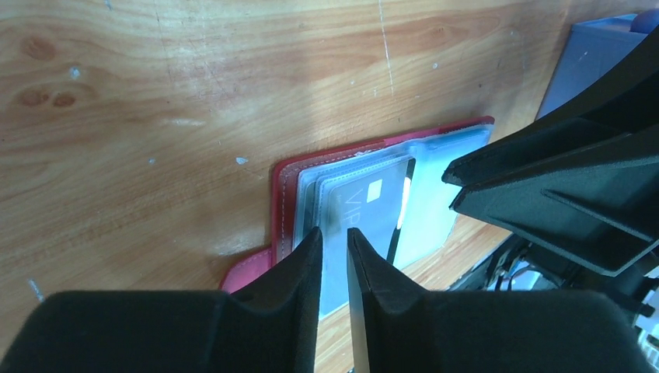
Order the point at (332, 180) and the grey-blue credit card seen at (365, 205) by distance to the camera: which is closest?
The closer one is the point at (332, 180).
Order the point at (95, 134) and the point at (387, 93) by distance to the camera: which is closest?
The closer one is the point at (95, 134).
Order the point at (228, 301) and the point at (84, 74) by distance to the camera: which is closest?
The closer one is the point at (228, 301).
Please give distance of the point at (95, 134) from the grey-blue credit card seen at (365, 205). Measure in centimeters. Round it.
Approximately 11 cm.
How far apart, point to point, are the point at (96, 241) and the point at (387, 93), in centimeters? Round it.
Just about 12 cm.
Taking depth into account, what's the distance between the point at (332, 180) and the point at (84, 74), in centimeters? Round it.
My estimate is 9 cm.
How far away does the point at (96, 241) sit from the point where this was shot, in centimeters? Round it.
It's roughly 10 cm from the lens.
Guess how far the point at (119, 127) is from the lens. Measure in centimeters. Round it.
Looks like 9 cm.
